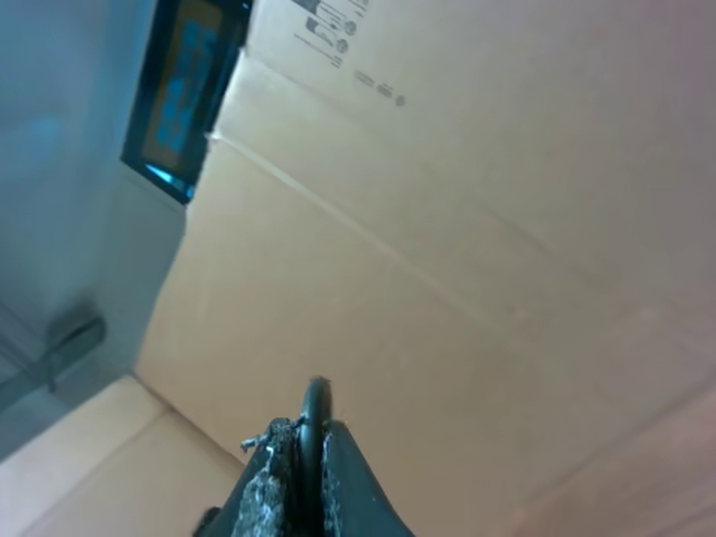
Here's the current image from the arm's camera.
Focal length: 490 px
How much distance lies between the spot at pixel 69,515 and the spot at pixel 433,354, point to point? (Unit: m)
I get 0.780 meters.
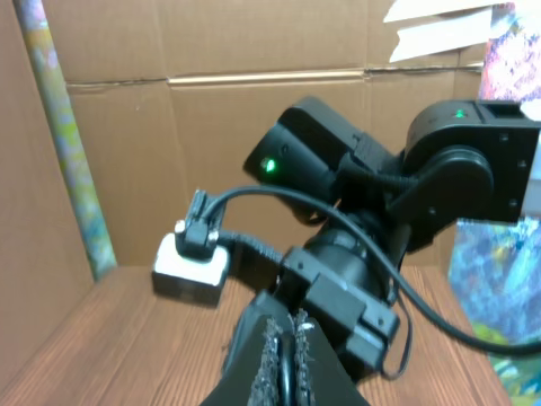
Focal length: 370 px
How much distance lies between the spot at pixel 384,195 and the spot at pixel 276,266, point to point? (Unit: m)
I get 0.082 meters.
